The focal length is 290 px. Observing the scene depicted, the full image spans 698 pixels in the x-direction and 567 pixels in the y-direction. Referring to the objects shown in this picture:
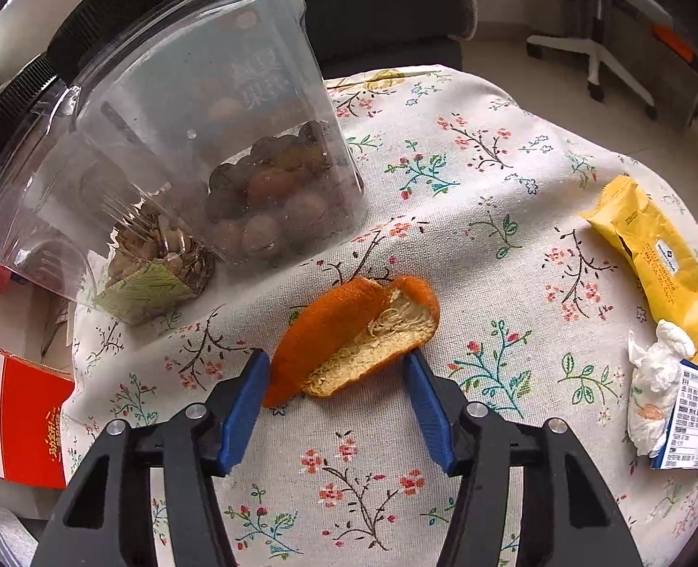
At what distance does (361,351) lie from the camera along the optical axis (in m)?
0.12

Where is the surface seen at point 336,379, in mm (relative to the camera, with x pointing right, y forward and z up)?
(-5, 115, -40)

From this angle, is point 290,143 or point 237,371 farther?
point 237,371

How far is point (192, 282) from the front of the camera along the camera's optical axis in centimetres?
15.0

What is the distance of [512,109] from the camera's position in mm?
167

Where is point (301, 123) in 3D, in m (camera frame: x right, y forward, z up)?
(-0.018, 0.099, 0.062)

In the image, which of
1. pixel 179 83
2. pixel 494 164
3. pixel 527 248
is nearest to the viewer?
pixel 179 83

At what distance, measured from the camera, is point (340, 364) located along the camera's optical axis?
11.7 centimetres

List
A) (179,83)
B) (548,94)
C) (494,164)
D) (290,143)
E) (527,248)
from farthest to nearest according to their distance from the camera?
(548,94), (494,164), (527,248), (290,143), (179,83)

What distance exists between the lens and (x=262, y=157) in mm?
103

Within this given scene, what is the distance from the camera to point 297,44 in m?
0.07

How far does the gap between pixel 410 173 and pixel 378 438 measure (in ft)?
0.45

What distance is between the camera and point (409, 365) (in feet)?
0.36

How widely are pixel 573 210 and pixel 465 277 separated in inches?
3.33

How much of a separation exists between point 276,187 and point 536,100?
0.82m

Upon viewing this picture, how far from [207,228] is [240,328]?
0.163 feet

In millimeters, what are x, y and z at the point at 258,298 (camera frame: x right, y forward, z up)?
(-42, 130, -7)

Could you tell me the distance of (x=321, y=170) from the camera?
12.6cm

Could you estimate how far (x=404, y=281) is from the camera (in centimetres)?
11.8

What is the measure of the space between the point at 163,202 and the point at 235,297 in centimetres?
6.1

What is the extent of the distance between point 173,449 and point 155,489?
0.12 m

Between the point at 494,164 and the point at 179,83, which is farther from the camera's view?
the point at 494,164

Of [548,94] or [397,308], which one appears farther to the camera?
[548,94]
